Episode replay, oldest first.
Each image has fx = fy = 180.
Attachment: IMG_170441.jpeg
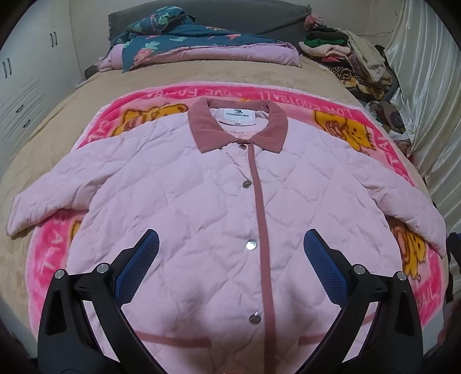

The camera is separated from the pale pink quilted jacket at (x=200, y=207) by 0.250 m.
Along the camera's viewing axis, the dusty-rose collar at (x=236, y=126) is 0.392 m out.
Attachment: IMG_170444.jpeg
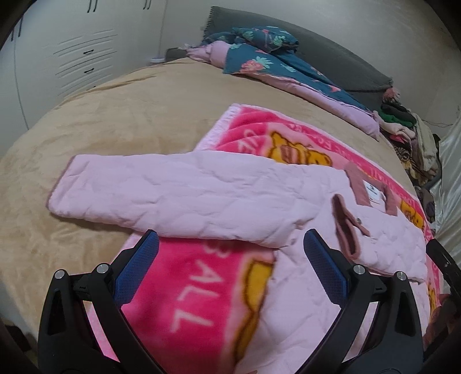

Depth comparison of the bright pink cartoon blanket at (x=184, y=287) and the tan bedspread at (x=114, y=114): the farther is the tan bedspread.
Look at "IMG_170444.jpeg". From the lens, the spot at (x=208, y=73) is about 0.922 m away.
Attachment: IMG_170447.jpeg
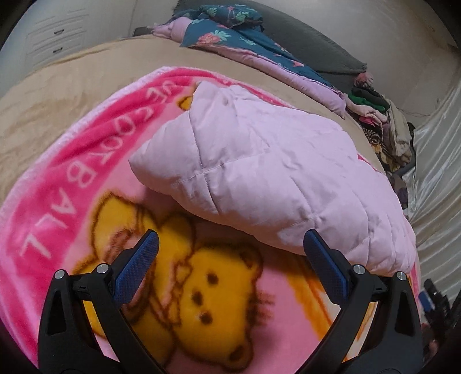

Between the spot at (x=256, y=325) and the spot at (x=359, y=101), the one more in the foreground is the spot at (x=256, y=325).
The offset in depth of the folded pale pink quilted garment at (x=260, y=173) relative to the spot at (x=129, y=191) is -0.043 m.
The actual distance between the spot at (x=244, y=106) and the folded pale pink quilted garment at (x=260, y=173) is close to 0.128 m.
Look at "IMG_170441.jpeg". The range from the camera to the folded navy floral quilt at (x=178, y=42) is 0.855 m.
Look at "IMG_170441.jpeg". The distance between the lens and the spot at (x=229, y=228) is 0.232 m.
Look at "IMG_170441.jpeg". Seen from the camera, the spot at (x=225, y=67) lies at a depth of 0.794 m.
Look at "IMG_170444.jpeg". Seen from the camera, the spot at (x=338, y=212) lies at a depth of 0.261 m.
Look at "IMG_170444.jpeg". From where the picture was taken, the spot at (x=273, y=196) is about 0.274 m away.
